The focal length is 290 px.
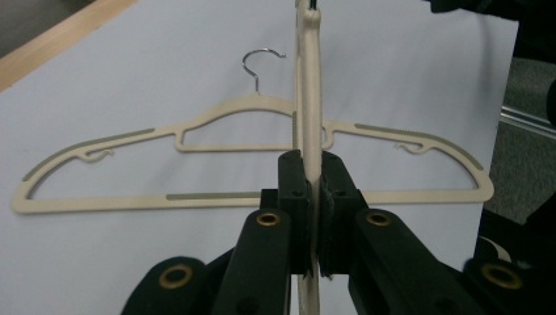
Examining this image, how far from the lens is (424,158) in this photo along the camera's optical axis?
26.6cm

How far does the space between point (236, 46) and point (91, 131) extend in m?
0.194

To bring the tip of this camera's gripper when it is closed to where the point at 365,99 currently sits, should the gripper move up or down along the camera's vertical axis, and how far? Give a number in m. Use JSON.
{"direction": "up", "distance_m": 0.071}

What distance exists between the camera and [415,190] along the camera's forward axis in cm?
24.7

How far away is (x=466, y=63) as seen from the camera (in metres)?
0.333

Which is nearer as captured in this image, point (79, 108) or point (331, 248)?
point (331, 248)

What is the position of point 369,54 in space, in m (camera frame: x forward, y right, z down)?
(0.347, 0.111, -0.126)

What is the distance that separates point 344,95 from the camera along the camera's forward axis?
312 millimetres

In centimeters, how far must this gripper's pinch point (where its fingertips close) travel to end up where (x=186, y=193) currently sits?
16.5

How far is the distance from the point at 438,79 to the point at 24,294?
43.0cm

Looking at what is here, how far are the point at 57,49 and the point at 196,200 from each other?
1.111 ft

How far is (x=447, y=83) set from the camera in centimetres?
31.7

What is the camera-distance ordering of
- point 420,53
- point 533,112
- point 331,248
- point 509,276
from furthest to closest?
point 533,112, point 420,53, point 331,248, point 509,276

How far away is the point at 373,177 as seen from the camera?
25.6 centimetres

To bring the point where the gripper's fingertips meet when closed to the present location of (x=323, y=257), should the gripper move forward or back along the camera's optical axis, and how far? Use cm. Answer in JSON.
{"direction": "back", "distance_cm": 3.0}

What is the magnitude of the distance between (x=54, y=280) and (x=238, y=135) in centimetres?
18.7

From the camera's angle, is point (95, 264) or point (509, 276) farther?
point (95, 264)

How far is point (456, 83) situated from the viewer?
31.6 centimetres

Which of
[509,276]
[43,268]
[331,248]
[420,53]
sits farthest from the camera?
[420,53]

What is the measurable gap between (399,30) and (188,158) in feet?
1.021

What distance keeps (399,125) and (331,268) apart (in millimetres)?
241

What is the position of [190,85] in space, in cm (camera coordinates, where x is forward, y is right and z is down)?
(32.3, -10.0, -8.2)

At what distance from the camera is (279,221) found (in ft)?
0.235

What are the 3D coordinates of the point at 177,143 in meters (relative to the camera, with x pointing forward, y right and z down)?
(0.277, -0.098, -0.014)

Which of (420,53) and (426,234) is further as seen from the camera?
(420,53)

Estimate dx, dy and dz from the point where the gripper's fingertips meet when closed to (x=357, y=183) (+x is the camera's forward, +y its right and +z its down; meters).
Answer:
(0.141, 0.061, 0.015)

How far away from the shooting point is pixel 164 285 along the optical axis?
0.181 ft
